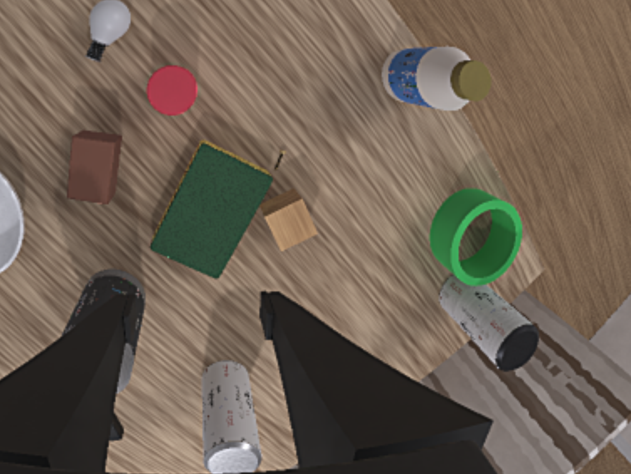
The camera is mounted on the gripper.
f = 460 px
How far are the bulb at <106, 25> and the bottle at <436, 77> from each other? Give it in metres.
0.268 m
How far away does the block at <288, 220> sit from the point where this was shot? Give it in metres.
0.410 m
Report the depth value at the point at <270, 159>. Give it in metres.
0.424 m
